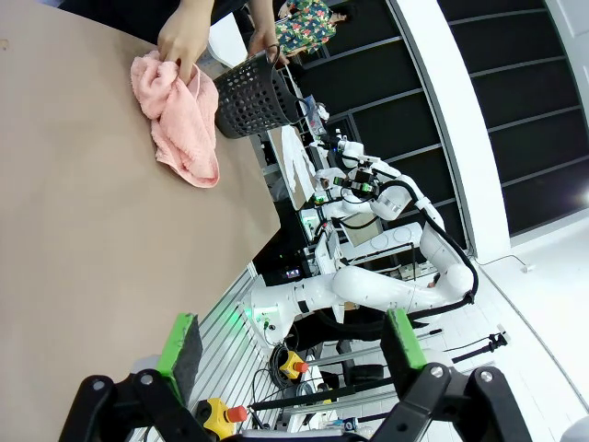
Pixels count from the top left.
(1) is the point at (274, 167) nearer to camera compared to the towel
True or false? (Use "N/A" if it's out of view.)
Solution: False
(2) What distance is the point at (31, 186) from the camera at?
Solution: 0.30 m
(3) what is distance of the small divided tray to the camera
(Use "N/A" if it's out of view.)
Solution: N/A
